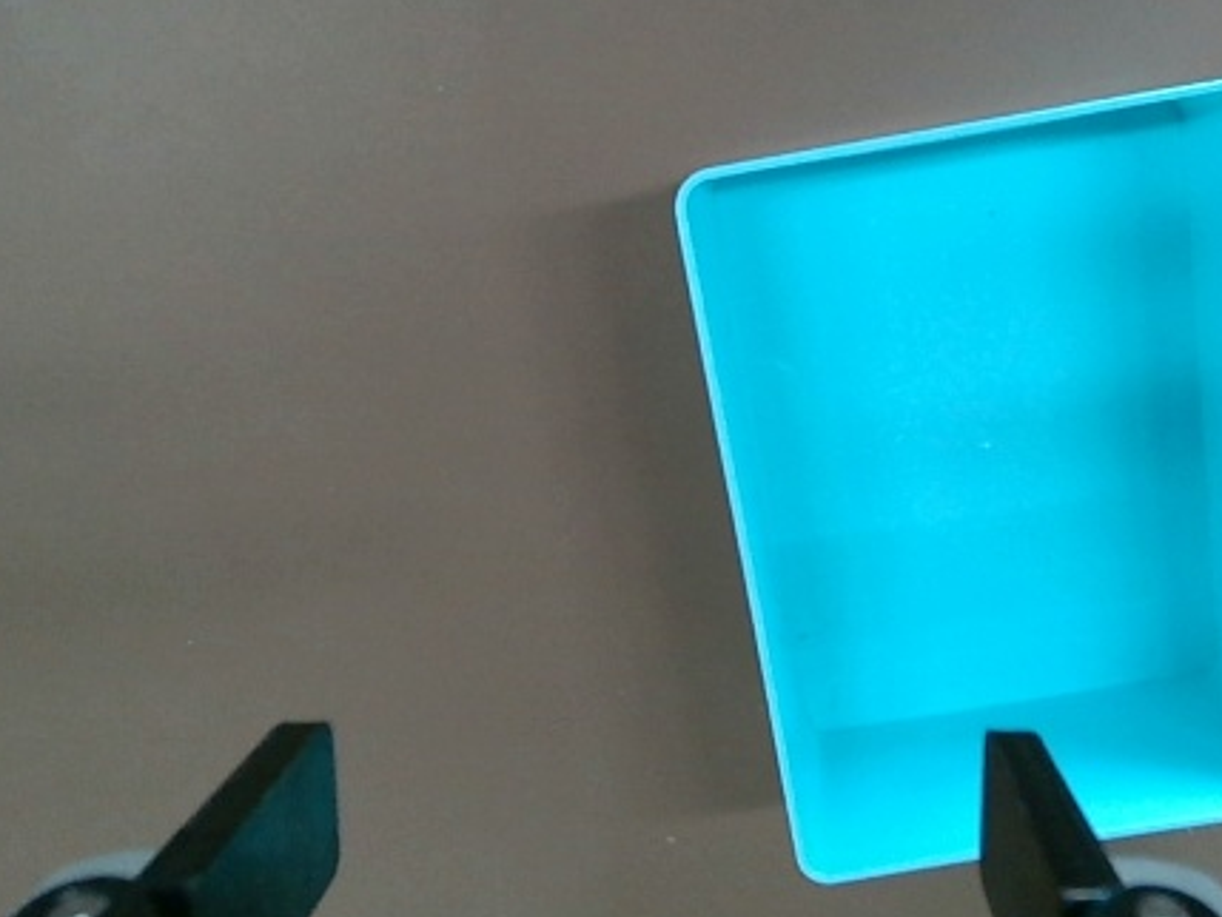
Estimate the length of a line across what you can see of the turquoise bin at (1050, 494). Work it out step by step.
Real size ≈ 32.6 cm
Endpoints: (989, 122), (1108, 838)
Apparent size = sqrt((1108 - 989)^2 + (838 - 122)^2) = 726 px
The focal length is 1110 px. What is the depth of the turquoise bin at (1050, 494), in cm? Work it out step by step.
Distance from the camera = focal length * real size / apparent size = 1110 * 32.6 / 726 = 49.8 cm
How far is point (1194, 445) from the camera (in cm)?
54.4
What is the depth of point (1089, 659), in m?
0.572
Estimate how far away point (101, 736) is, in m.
0.575
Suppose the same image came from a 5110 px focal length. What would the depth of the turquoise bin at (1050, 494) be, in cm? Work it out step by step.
Distance from the camera = focal length * real size / apparent size = 5110 * 32.6 / 726 = 229.5 cm
